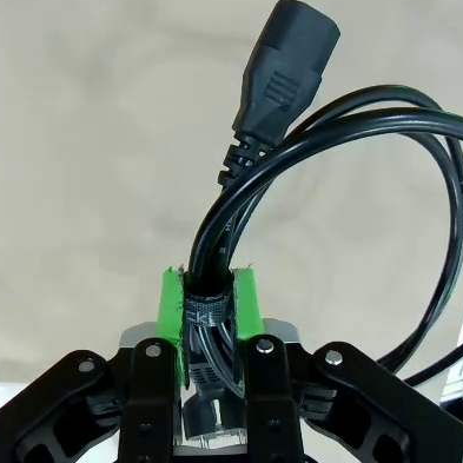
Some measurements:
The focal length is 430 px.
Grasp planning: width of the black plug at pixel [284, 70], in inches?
About 0.8 in, judging by the image.
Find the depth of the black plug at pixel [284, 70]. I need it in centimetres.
Roughly 12.0 cm.
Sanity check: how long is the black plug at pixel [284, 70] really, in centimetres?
5.3 cm, roughly.
